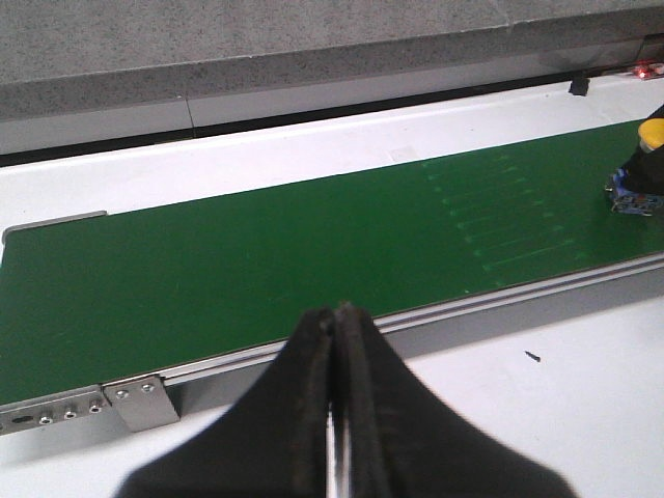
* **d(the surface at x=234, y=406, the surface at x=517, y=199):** 39.9cm
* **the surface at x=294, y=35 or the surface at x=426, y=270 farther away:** the surface at x=294, y=35
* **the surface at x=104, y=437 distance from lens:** 36.6cm
